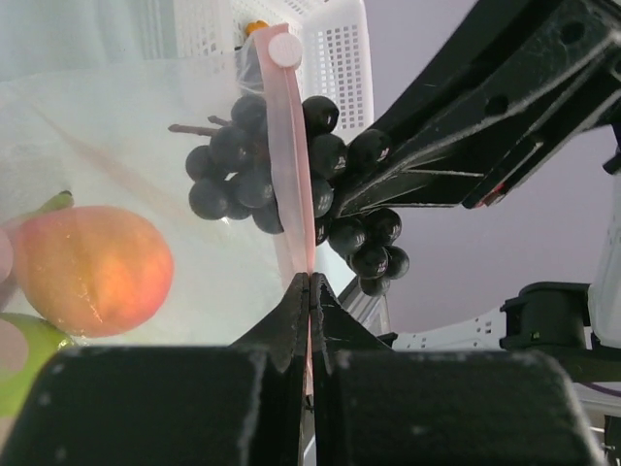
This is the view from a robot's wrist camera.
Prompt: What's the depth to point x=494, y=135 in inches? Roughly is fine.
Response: It's 7 inches away.

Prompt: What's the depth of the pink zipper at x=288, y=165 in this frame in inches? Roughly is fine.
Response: The camera is 6 inches from the pink zipper at x=288, y=165.

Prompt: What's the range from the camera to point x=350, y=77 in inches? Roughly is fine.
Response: Close to 24 inches.

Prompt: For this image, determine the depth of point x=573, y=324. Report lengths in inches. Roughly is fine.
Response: Maybe 16 inches.

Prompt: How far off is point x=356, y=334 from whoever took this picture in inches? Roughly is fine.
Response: Roughly 3 inches from the viewpoint.

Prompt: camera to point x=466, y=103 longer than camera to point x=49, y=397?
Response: yes

